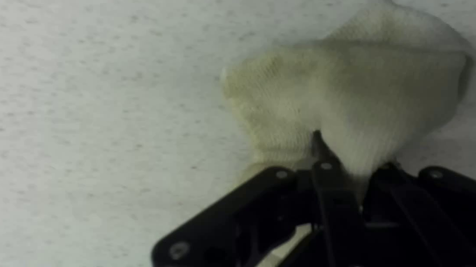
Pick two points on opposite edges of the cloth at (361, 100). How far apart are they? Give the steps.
Real span ~ 12.7 cm
Edge pixels: (253, 150), (472, 50)
Apparent span = sqrt((472 - 253)**2 + (150 - 50)**2) = 241 px
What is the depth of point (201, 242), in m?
0.09
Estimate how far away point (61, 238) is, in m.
0.21
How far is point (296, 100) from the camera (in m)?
0.16
